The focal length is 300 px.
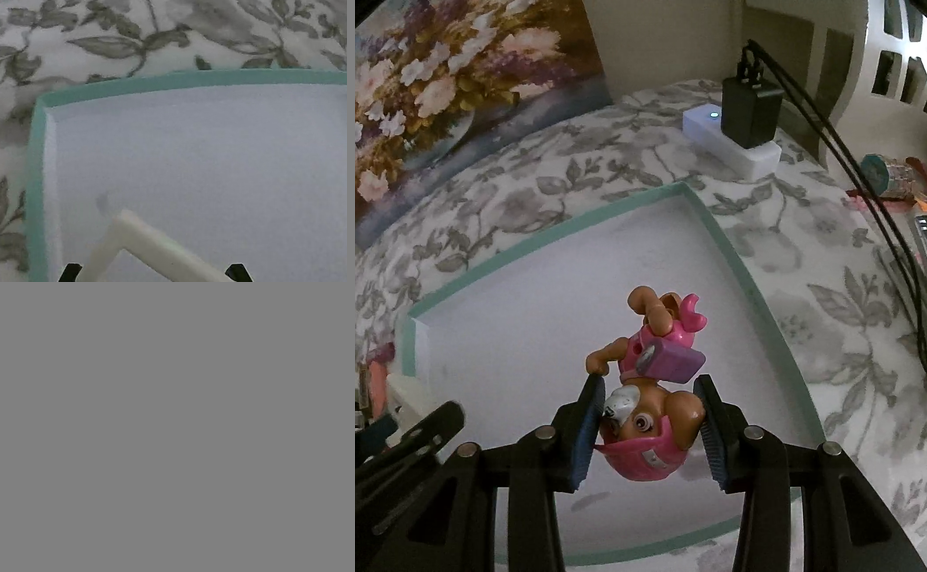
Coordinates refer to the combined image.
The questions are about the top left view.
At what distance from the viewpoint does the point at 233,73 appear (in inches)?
7.32

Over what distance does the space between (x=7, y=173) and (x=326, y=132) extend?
225mm

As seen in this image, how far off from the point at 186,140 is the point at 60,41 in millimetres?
135

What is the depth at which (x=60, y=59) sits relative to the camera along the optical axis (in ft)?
0.721

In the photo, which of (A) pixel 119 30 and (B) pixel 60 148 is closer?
(B) pixel 60 148

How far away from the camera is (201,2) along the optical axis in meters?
0.256

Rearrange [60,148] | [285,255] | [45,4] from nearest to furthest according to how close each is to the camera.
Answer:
[285,255] < [60,148] < [45,4]

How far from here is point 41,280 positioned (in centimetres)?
13.1

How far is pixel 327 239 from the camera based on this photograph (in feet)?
0.554

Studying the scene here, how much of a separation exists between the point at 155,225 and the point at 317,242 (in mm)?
102

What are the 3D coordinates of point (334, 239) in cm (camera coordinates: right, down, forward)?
(10.5, 5.9, 16.9)

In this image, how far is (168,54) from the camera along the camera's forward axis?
8.85 inches

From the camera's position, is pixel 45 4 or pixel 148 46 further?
pixel 45 4

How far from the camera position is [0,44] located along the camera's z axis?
22.8 cm

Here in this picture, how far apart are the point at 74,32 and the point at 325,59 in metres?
0.214

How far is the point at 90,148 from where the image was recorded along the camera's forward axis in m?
0.185

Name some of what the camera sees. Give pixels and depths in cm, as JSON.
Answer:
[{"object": "shallow teal-rimmed box", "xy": [36, 170], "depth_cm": 15.4}, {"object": "grey leaf-patterned cloth", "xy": [55, 17], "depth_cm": 24.2}]

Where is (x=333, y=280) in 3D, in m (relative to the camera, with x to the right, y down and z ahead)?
(0.103, 0.082, 0.157)
